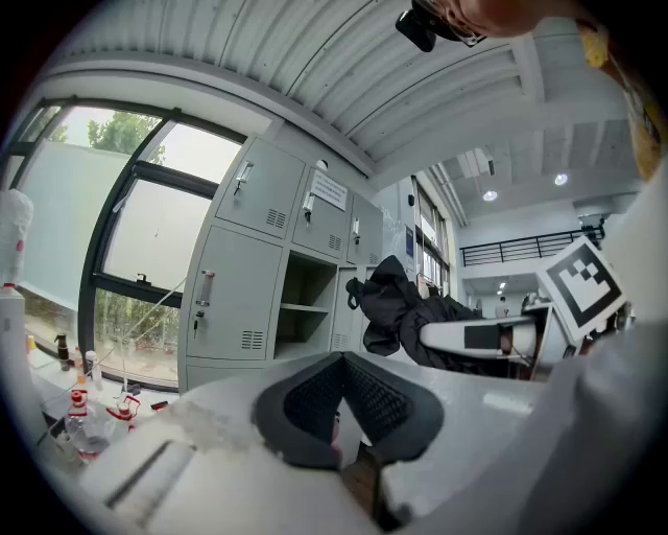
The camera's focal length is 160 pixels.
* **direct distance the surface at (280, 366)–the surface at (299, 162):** 0.82 metres
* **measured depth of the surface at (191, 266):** 0.38 metres
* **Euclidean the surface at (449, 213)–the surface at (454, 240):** 0.90 metres
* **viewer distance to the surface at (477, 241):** 4.14 metres
